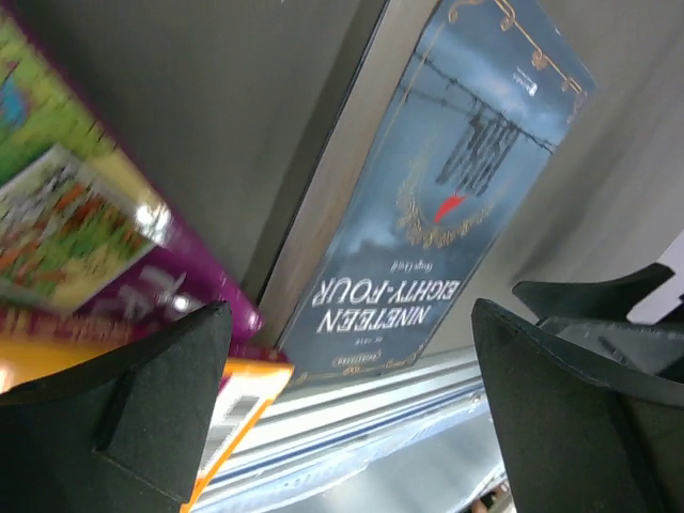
How far is the surface at (180,89) away from the purple-green book @ (86,234)?
about 0.051 m

How far is the surface at (603,311) away from the surface at (139,125)?
about 0.362 m

How far is the surface at (182,242) away from the surface at (648,238)?
about 0.603 m

How far is the surface at (510,403) away from the surface at (215,164)?
about 0.121 m

Quick one: depth of the purple-green book @ (86,234)?
about 0.114 m

Depth estimate for the surface at (510,403), please.
about 0.112 m

